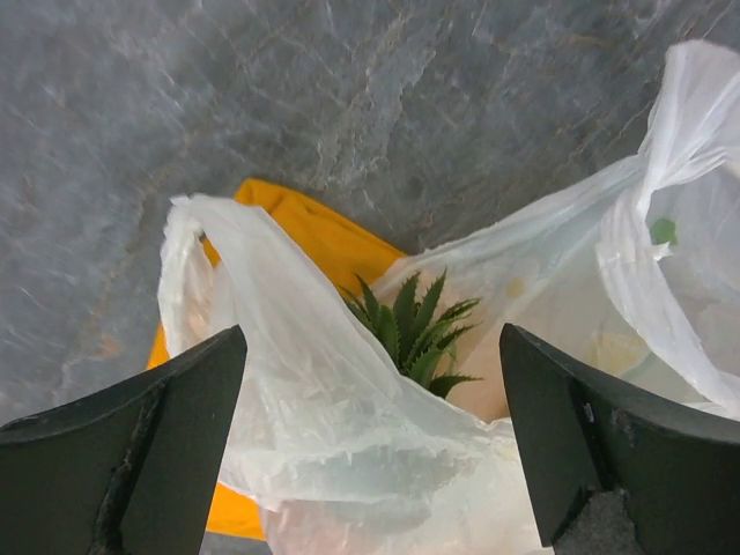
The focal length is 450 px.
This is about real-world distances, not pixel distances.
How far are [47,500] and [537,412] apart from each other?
102mm

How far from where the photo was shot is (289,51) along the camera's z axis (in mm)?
229

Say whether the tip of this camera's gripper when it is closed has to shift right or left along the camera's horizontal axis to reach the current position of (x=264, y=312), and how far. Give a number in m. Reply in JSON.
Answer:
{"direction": "left", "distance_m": 0.044}

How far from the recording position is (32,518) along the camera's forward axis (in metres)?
0.060

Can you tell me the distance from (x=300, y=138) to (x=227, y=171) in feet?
0.146

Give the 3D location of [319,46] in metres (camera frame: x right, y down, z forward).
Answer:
(-0.029, -0.119, 0.230)

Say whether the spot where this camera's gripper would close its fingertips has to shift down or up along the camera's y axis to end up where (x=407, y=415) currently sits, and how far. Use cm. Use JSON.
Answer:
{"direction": "down", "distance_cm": 3.7}

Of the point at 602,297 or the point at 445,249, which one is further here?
the point at 602,297

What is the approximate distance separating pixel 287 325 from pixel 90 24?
17.9 centimetres

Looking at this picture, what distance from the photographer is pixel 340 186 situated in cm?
25.8

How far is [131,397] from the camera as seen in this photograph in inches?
3.42

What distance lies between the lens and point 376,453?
0.191 metres

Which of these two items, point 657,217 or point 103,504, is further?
point 657,217

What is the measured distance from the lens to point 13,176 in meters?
0.241

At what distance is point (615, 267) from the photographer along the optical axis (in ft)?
0.554

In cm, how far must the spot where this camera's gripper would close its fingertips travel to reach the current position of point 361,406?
5.0

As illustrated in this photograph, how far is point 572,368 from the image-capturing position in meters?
0.108

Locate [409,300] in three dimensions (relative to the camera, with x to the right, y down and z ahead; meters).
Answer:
(0.018, 0.011, 0.247)

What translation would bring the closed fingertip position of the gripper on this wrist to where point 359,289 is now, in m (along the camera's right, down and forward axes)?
(-0.008, -0.013, 0.111)

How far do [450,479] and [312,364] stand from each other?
0.079m

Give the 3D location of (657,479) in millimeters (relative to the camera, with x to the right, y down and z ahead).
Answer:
(42, 30, 66)

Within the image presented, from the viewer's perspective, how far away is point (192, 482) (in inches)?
4.19

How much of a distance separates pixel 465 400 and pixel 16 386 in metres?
0.290

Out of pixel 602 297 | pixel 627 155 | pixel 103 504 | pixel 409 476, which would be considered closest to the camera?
pixel 103 504

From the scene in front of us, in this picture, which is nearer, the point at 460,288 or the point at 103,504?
the point at 103,504

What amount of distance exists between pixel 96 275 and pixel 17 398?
109 mm

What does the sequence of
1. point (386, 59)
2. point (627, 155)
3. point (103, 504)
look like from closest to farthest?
point (103, 504), point (386, 59), point (627, 155)
